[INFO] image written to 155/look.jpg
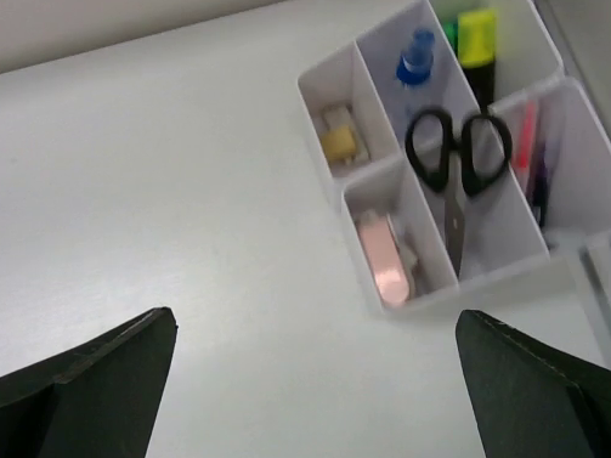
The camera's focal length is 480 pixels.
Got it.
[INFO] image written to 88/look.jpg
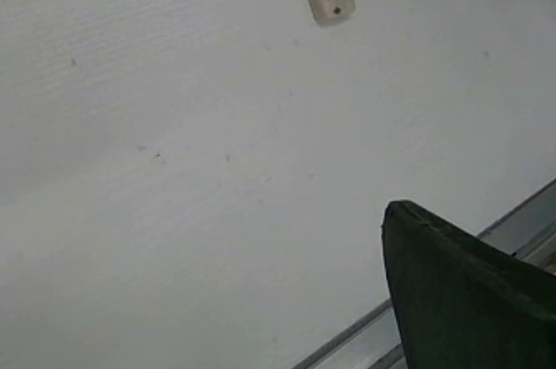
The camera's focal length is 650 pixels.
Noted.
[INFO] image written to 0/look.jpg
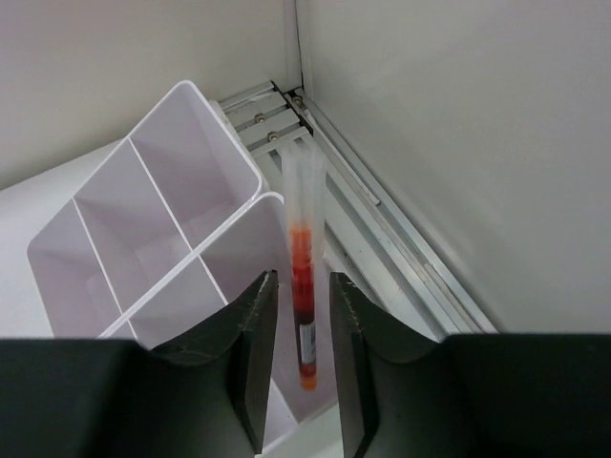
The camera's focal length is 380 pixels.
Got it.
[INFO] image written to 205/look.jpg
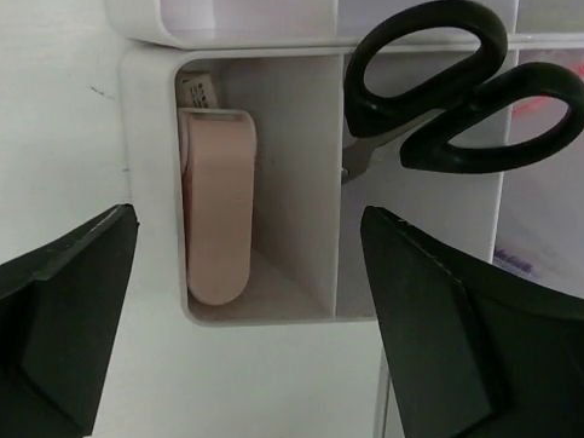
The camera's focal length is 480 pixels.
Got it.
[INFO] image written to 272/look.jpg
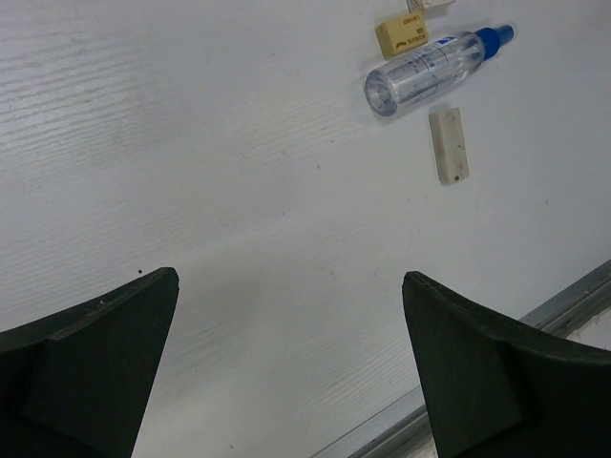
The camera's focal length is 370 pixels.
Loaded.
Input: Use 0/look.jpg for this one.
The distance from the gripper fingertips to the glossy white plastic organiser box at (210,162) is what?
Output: About 164 mm.
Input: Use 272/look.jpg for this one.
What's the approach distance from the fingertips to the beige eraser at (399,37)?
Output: About 180 mm.
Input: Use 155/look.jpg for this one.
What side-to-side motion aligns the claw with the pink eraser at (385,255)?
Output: Right 48 mm.
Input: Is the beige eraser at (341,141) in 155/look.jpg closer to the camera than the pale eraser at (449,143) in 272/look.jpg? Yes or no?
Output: No.
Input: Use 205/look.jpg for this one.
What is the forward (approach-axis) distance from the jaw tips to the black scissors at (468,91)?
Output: About 20 mm.
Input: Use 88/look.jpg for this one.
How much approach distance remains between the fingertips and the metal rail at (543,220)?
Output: About 139 mm.
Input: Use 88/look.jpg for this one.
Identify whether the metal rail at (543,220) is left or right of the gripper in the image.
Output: Right.
